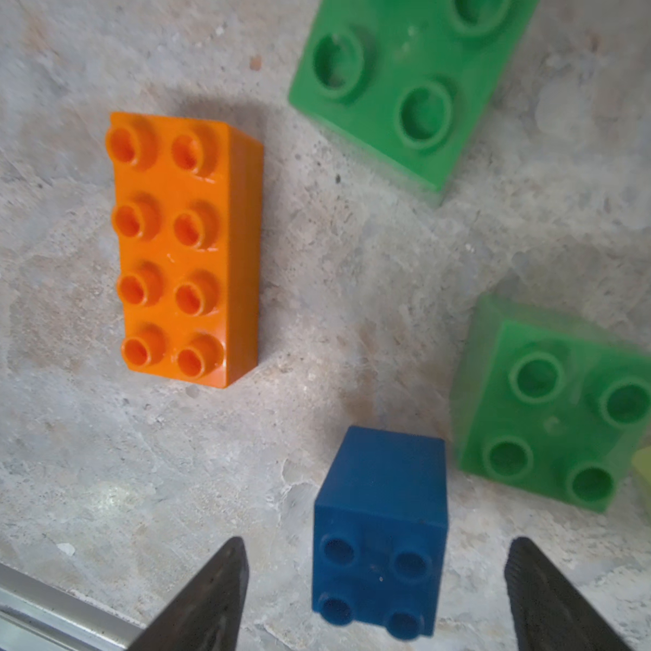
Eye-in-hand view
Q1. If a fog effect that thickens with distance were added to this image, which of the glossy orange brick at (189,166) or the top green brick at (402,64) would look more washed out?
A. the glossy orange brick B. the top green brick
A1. A

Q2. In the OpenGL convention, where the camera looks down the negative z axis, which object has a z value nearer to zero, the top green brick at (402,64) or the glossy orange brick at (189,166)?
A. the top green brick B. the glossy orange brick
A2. A

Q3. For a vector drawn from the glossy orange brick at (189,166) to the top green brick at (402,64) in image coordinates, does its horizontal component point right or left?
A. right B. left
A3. A

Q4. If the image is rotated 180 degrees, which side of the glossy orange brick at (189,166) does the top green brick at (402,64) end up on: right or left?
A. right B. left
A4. B

